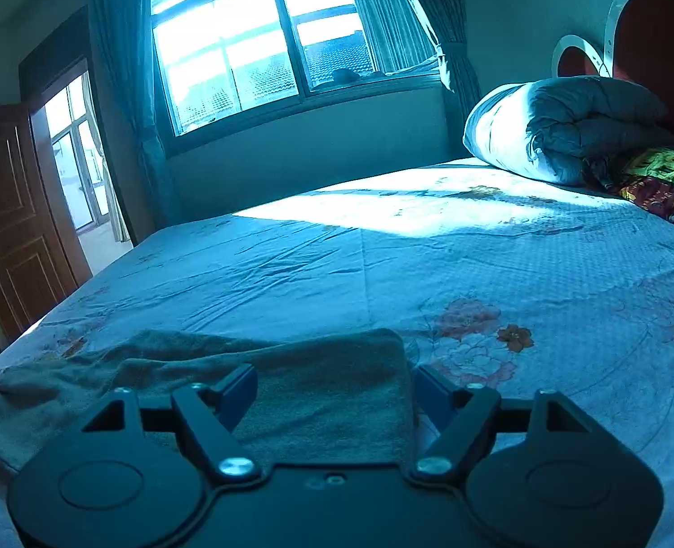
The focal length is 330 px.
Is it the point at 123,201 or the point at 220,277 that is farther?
the point at 123,201

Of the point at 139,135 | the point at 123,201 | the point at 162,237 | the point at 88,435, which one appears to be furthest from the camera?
the point at 123,201

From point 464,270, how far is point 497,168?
71.5 cm

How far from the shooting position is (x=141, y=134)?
4.885ft

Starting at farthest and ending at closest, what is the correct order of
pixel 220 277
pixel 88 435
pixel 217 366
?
pixel 220 277 → pixel 217 366 → pixel 88 435

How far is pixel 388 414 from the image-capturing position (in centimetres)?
19.5

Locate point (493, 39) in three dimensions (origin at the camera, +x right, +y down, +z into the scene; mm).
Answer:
(822, -1265, 1314)

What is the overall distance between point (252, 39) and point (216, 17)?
30.9cm

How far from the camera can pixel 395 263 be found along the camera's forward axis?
42.0 centimetres

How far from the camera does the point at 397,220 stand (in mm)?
587

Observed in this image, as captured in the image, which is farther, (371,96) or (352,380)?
(371,96)

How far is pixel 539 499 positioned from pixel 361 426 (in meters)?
0.16

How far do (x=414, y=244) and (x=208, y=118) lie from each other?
1834 millimetres

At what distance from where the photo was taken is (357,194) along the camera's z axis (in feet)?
3.12

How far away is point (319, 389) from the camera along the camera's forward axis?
0.738ft

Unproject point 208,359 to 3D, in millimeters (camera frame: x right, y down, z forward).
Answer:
(-111, 73, 268)

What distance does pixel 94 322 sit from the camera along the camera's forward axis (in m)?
0.53

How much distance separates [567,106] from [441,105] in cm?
115.9

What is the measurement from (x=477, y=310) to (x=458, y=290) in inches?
1.68

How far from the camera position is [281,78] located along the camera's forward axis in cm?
169.3

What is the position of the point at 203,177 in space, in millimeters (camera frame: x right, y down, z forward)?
(-737, -541, 1701)

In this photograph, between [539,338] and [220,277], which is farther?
[220,277]

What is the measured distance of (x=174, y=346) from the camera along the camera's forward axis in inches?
12.42
